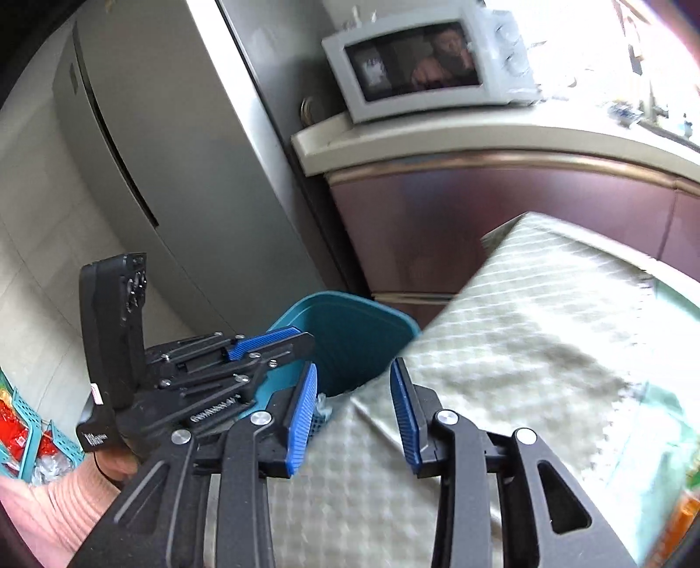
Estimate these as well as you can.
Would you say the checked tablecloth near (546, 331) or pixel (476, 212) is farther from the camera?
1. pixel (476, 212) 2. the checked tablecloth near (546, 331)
1.

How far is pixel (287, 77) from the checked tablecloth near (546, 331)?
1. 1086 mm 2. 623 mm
2.

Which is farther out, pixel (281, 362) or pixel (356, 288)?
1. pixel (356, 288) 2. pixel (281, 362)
1.

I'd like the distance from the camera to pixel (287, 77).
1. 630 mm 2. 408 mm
2.

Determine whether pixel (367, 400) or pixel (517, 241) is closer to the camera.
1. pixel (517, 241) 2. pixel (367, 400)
2.

